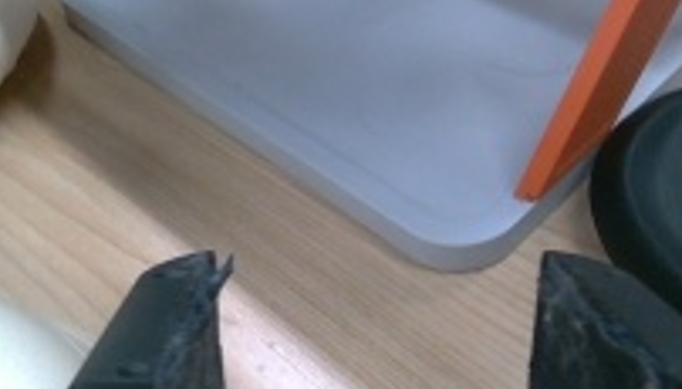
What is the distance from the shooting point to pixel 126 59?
0.998ft

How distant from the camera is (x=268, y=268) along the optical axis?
22.8 centimetres

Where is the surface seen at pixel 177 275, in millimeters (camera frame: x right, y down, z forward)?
(-21, 11, 94)

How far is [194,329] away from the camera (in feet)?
0.269

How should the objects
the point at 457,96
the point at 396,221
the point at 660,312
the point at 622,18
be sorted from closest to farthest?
the point at 660,312, the point at 622,18, the point at 396,221, the point at 457,96

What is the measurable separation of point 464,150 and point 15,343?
0.144 meters

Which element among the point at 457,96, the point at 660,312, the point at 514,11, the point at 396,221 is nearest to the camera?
the point at 660,312

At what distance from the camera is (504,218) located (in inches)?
8.42

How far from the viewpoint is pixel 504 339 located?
20.1 cm

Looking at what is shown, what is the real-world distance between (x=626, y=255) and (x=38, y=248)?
0.609 ft

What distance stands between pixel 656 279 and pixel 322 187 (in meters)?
0.104

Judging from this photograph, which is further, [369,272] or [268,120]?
[268,120]

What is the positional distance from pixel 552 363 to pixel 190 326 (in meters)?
0.048

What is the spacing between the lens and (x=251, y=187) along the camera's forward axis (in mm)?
251

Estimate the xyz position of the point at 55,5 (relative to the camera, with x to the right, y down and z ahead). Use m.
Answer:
(-0.131, -0.086, 0.343)

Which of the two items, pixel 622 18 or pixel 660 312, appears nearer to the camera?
pixel 660 312

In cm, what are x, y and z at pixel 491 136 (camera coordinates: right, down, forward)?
(4.7, -1.8, 23.7)

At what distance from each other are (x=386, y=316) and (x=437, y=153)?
0.184ft

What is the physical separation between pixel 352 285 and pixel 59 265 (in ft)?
0.325

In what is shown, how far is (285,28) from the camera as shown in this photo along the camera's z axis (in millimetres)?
292

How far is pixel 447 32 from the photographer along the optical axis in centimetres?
27.7

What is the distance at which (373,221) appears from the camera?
0.750 ft
